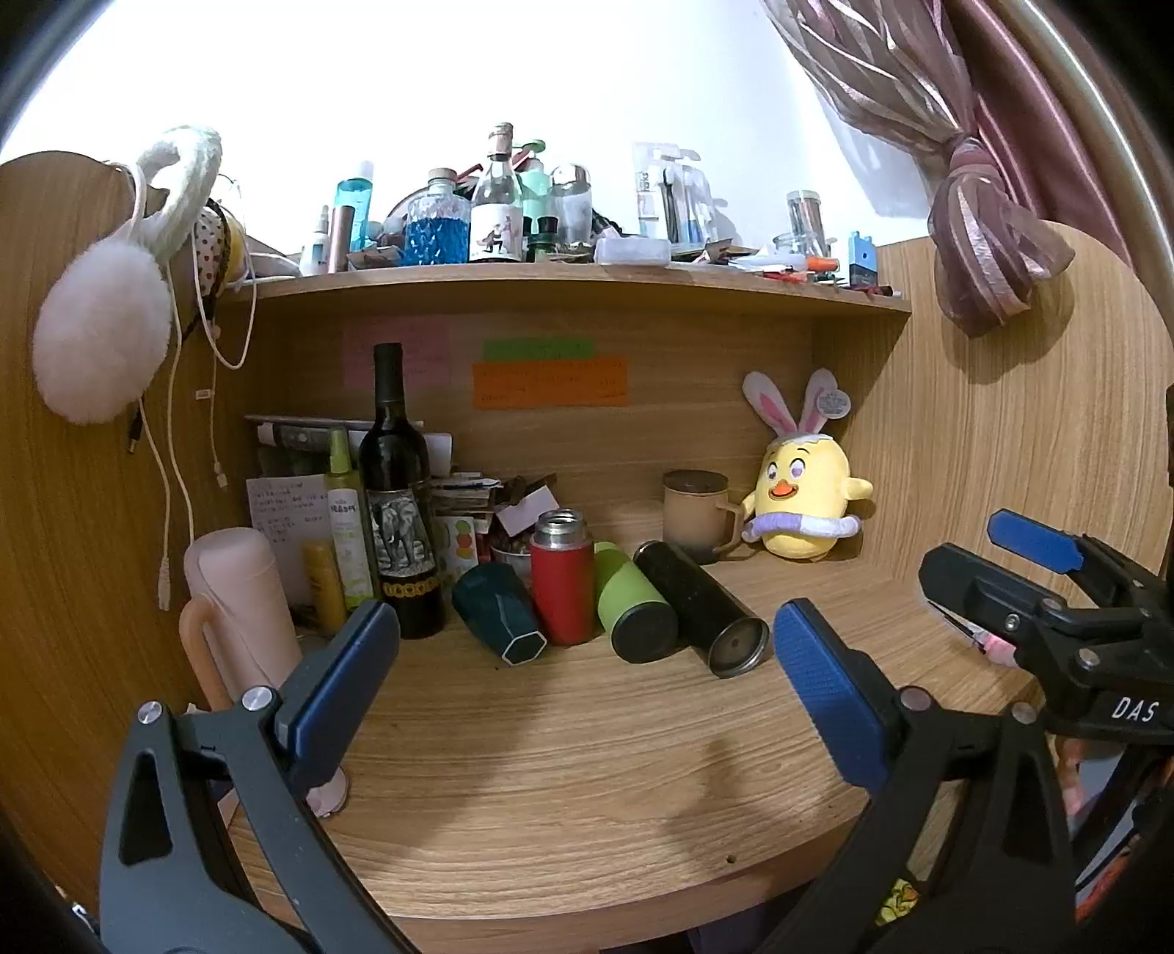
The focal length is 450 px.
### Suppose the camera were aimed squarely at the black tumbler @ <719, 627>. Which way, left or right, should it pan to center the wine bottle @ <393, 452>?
left

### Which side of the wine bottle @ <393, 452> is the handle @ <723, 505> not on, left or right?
left

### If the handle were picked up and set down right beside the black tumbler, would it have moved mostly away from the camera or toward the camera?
toward the camera

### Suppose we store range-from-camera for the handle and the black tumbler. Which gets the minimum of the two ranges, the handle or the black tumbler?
the black tumbler

